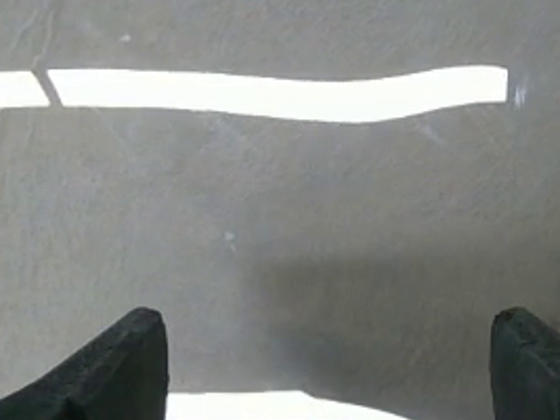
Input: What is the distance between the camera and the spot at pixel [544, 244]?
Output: 15.6 centimeters
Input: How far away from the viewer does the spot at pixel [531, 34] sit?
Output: 15.1 centimeters
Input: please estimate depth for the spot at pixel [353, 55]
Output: 15.9 centimeters
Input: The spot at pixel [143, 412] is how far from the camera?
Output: 13.0 centimeters
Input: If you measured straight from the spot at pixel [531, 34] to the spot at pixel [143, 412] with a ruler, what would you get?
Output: 8.7 centimeters
